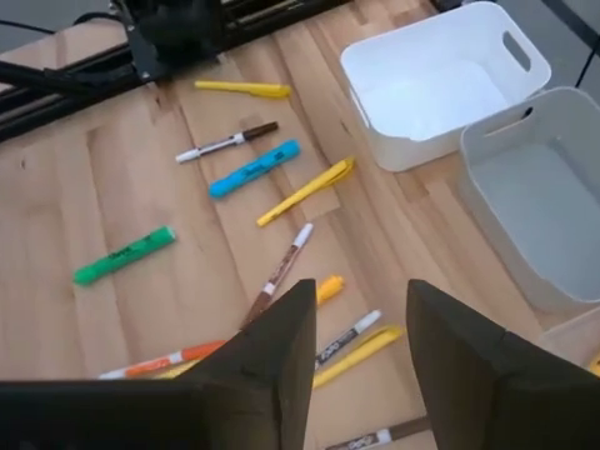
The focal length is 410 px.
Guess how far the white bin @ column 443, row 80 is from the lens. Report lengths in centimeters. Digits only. 50.8
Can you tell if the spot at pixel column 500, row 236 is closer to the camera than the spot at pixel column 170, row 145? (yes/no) Yes.
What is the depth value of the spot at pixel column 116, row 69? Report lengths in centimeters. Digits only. 59.2
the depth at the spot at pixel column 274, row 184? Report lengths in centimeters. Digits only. 49.1
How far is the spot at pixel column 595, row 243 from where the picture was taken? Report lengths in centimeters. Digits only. 39.2
